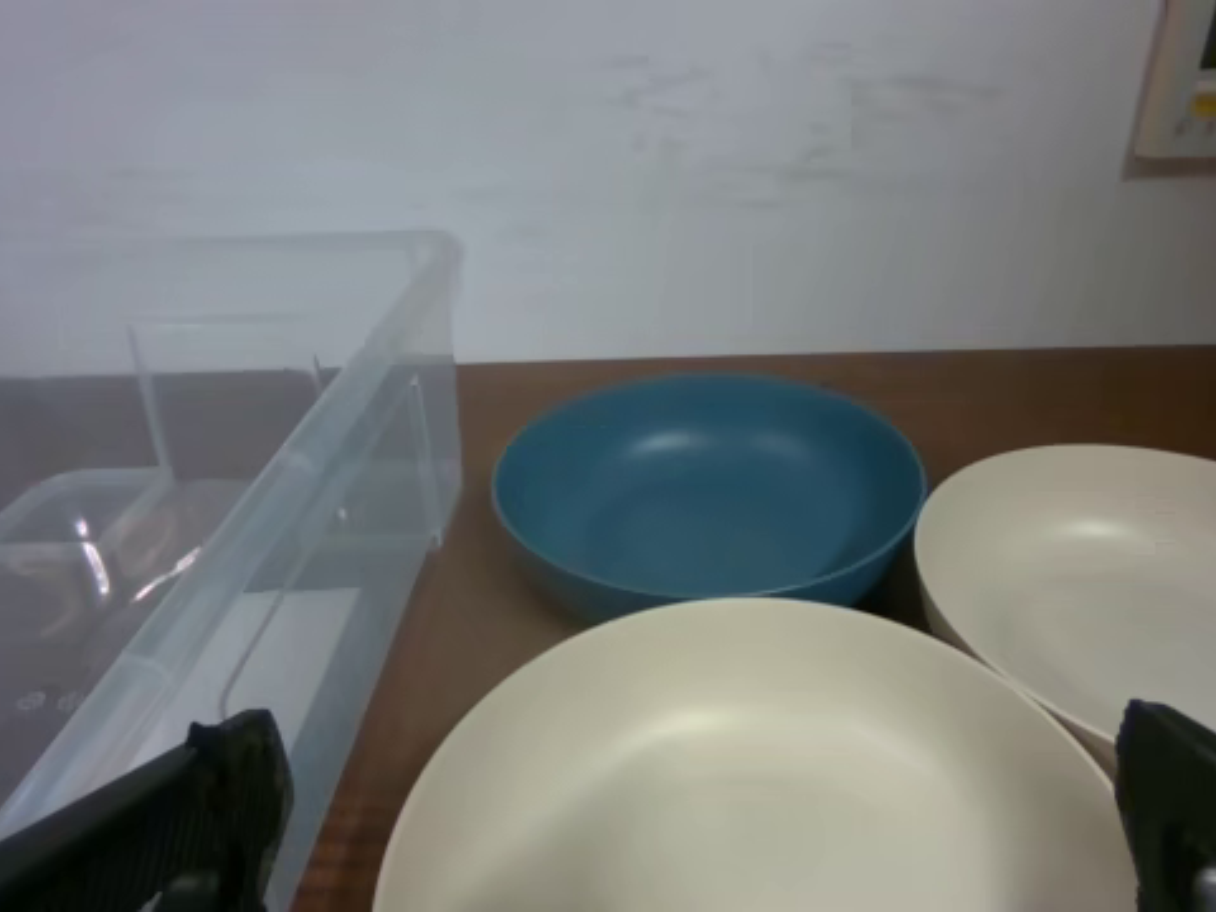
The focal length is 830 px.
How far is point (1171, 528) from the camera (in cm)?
38.5
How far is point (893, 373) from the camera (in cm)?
58.8
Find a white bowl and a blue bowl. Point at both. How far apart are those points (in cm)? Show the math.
White bowl: pixel (753, 756), depth ≈ 28.8 cm
Blue bowl: pixel (703, 485), depth ≈ 45.9 cm
Offset in the image plane ≈ 9.0 cm
Depth offset = 45.9 − 28.8 = 17.1 cm
Straight-line distance = √(offset in the image plane² + depth offset²) = √(9.0² + 17.1²) = 19.3 cm
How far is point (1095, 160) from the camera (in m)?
0.54
